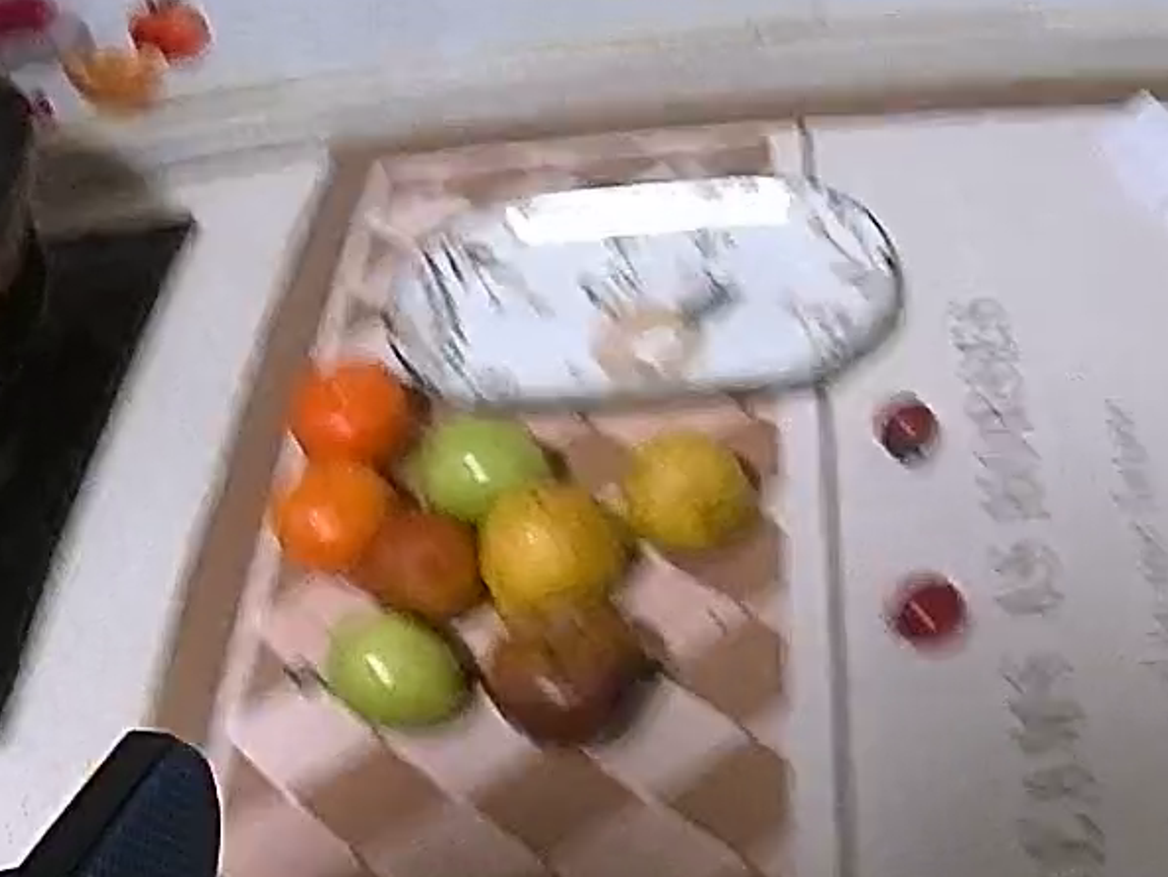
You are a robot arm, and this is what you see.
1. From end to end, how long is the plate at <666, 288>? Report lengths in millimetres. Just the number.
281
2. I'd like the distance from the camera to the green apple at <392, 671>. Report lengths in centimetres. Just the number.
49.7
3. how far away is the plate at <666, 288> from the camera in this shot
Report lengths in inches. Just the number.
26.6
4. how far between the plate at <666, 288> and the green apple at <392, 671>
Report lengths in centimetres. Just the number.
27.4
